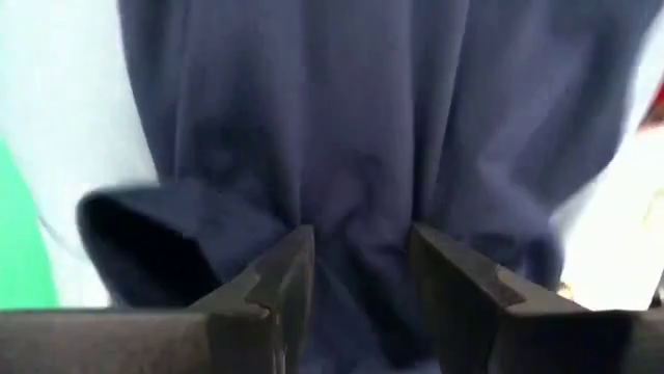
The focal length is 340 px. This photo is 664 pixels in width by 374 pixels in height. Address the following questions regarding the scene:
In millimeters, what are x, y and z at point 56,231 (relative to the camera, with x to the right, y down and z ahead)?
(-106, 17, 128)

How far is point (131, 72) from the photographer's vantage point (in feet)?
0.34

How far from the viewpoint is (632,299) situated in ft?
1.01

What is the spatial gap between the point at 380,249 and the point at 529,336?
6.4 centimetres

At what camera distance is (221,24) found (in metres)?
0.10

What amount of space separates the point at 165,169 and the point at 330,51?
67mm

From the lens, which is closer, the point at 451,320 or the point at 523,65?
the point at 451,320

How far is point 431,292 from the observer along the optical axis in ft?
0.30

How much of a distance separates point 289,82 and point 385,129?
0.112ft

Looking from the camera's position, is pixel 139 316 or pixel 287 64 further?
pixel 287 64

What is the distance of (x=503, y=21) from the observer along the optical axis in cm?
11.8

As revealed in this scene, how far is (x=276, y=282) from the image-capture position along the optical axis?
0.219 feet

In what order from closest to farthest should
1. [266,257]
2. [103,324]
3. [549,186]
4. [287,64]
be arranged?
[103,324], [266,257], [287,64], [549,186]

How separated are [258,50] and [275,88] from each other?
0.040 ft

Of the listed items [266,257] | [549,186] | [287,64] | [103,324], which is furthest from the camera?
[549,186]

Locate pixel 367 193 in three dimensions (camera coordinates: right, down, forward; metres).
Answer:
(0.012, 0.002, 0.114)

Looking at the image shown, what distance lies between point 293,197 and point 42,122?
0.09 m

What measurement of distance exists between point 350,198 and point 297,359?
0.174 feet

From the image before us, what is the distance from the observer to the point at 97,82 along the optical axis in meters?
0.11

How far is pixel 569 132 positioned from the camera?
13.5cm

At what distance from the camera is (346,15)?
4.00 inches

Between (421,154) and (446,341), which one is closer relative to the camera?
(446,341)

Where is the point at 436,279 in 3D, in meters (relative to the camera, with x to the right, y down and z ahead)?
(0.028, 0.024, 0.089)
